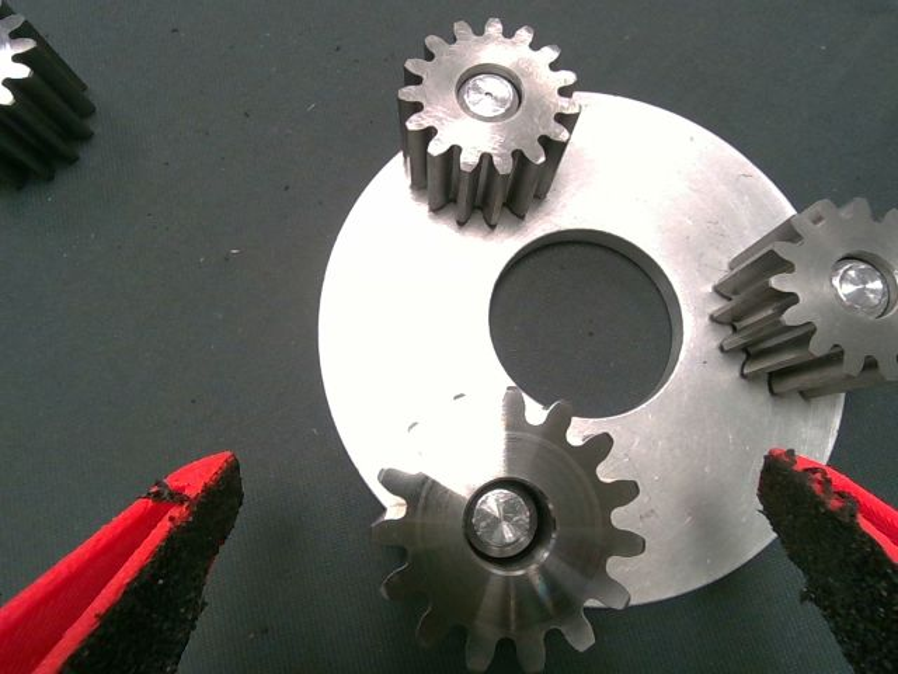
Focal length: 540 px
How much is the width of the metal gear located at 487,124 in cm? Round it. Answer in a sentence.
My estimate is 4 cm.
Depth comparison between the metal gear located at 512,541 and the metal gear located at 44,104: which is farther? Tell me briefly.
the metal gear located at 44,104
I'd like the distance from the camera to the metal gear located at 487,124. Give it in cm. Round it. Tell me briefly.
Estimated at 12 cm.
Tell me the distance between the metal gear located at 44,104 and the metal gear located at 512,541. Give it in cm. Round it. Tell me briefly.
About 16 cm apart.
